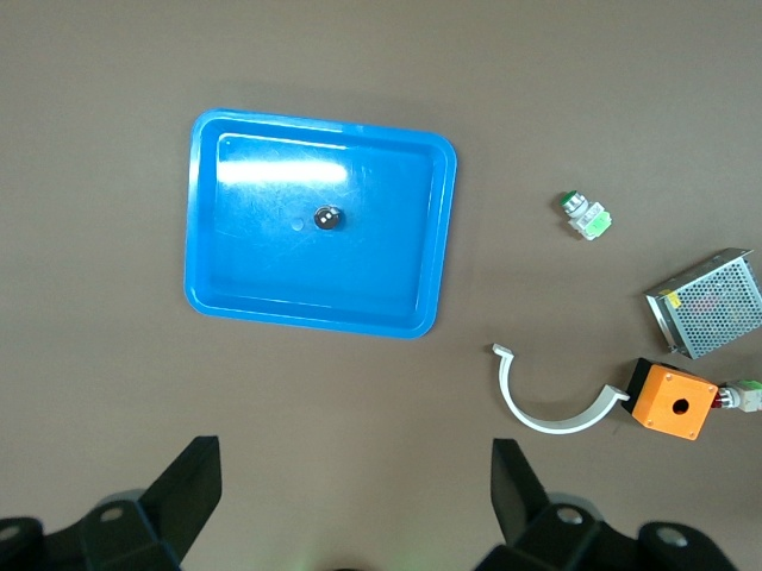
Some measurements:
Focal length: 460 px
the blue tray width, estimated (mm) ... 331
